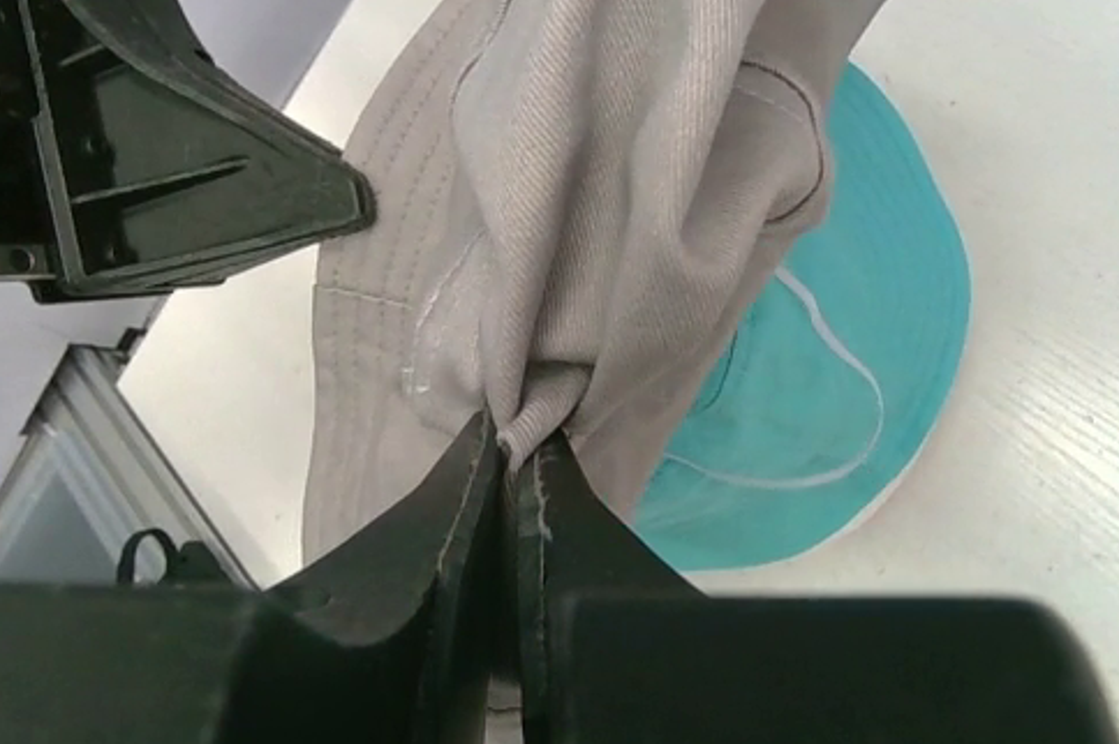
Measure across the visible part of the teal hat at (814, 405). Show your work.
True size ≈ 18.3 cm
Opposite edges: (738, 567), (927, 168)
Size in the image = √((927 - 738)² + (567 - 168)²) = 441 px
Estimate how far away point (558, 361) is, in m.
0.127
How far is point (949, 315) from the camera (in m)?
0.343
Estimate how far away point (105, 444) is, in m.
0.748
